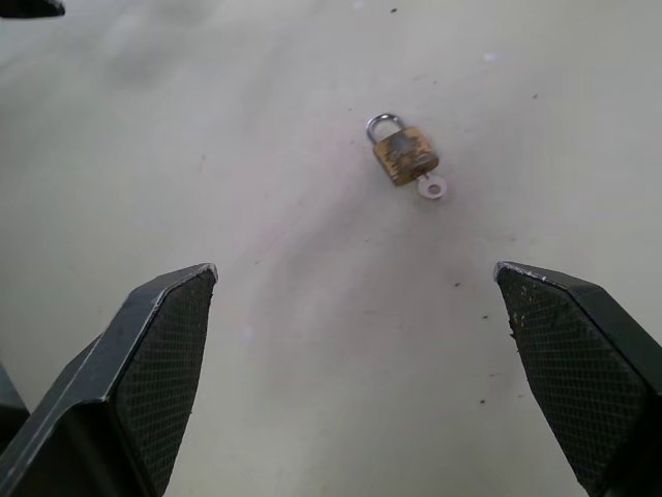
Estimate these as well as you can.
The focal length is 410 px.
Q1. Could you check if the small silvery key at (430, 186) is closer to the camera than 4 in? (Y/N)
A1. N

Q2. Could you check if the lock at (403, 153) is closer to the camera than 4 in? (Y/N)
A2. N

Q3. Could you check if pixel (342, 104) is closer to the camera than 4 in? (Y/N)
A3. N

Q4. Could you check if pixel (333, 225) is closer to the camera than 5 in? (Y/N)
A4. N

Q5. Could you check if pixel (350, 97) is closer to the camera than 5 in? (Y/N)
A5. N

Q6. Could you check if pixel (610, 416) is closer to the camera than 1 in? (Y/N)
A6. N

